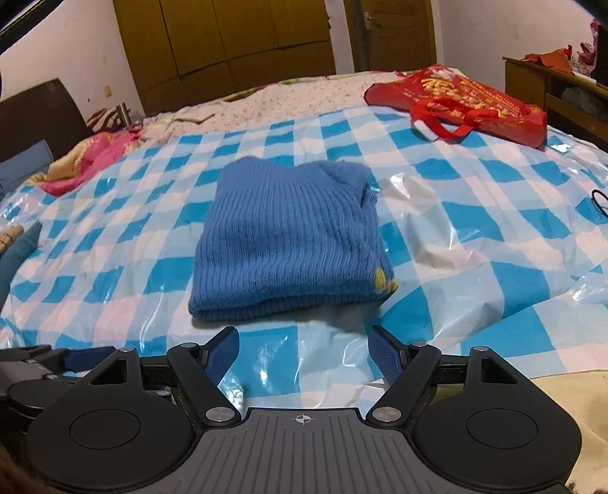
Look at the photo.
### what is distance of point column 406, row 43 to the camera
2.061 m

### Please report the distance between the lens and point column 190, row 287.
0.264 m

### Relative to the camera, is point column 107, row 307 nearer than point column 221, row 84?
yes

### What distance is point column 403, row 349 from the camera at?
0.094 m

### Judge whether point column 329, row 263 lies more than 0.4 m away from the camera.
no

